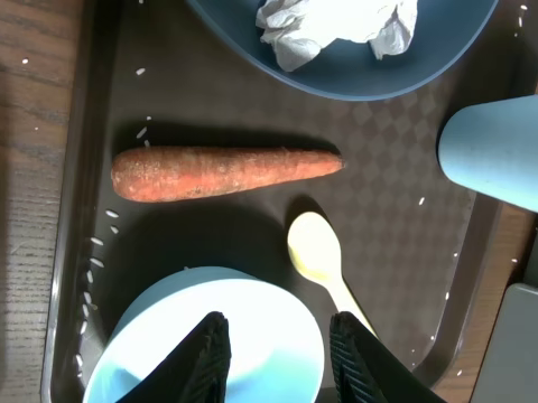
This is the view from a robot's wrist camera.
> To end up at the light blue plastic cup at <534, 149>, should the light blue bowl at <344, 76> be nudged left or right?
Right.
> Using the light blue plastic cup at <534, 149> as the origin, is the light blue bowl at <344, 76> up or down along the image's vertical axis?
Up.
